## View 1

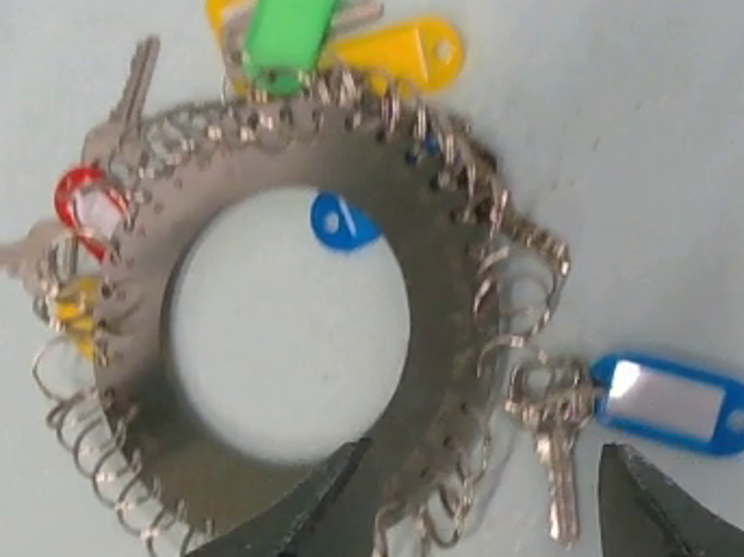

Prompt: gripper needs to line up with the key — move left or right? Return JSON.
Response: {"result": "left"}

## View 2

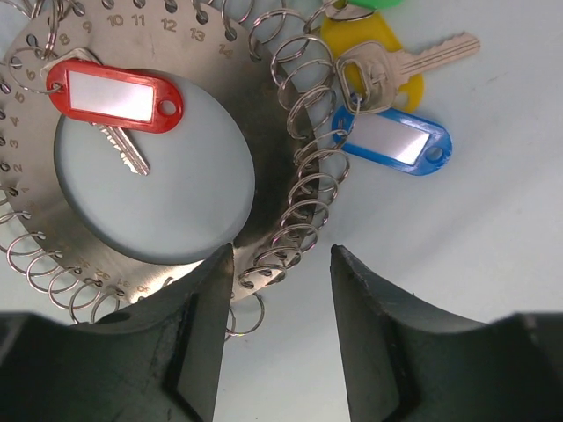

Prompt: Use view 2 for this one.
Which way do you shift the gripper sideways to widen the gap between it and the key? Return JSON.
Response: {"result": "left"}

